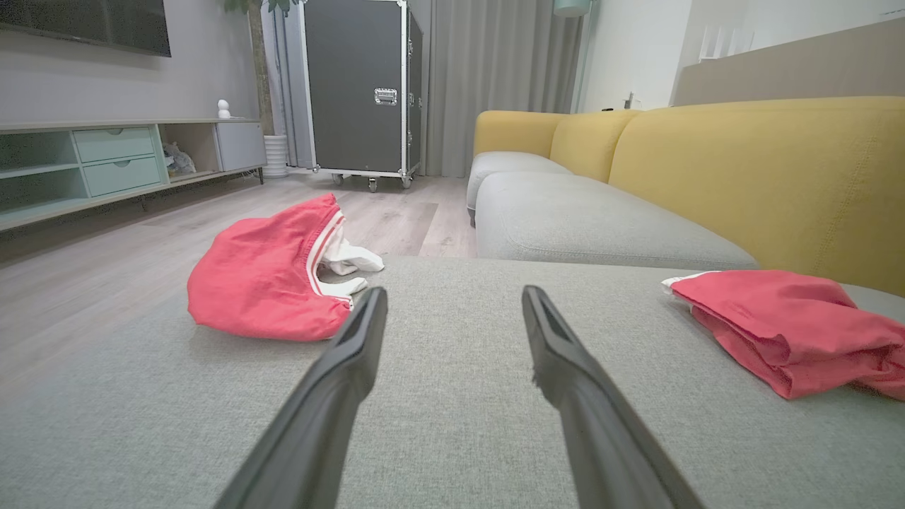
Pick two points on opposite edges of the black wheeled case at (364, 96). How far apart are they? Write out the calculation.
Real size ≈ 74.0 cm
Edges: (310, 96), (411, 96)
Size in pixels = 411 − 310 = 101 px
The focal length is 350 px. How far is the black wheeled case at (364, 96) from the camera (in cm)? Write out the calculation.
Distance from the camera = focal length × real size / size in pixels = 350 × 74.0 / 101 = 256.4 cm
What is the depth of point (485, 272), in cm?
45.4
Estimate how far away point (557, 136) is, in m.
2.615
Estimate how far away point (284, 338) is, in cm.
27.8
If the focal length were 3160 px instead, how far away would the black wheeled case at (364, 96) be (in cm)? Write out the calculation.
Distance from the camera = focal length × real size / size in pixels = 3160 × 74.0 / 101 = 2315.2 cm
